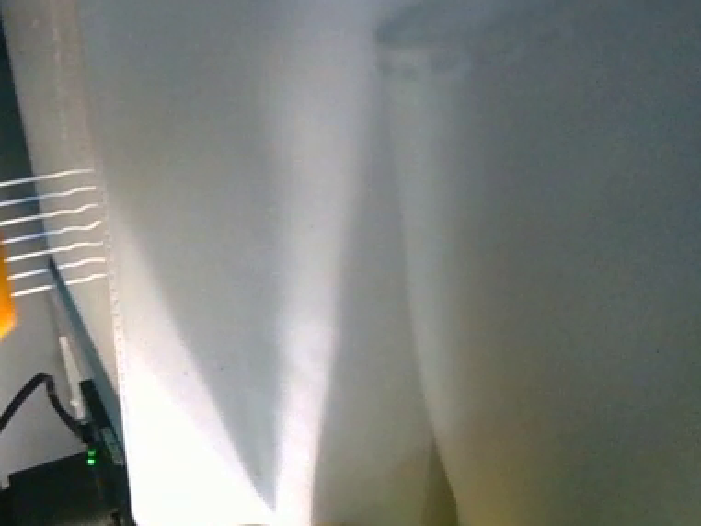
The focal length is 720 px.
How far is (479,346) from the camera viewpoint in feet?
0.23

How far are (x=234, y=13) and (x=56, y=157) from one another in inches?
14.24

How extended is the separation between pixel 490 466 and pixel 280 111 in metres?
0.04

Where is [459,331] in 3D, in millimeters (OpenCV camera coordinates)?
(11, 7, 72)

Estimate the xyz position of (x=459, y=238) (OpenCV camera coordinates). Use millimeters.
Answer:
(10, -2, 69)

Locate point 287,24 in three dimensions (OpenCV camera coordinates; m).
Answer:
(-0.007, -0.025, 0.077)

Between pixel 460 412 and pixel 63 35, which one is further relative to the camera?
pixel 63 35

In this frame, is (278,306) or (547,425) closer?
(547,425)

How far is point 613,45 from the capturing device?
0.05m

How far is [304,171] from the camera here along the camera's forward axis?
82 millimetres

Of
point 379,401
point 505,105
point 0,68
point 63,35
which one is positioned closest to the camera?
point 505,105

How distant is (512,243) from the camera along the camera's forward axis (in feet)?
0.21

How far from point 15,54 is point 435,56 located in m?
0.52

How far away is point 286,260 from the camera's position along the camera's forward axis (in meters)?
0.09

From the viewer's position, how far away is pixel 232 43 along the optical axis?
0.09 metres

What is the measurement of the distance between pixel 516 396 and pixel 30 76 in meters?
0.45

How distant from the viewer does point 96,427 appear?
0.47 m

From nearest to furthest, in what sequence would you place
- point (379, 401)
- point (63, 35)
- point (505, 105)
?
point (505, 105), point (379, 401), point (63, 35)

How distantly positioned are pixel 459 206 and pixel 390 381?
0.074ft

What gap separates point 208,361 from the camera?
0.11m

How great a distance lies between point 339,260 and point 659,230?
36 millimetres

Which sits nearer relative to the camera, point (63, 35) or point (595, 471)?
point (595, 471)

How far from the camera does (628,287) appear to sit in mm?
59
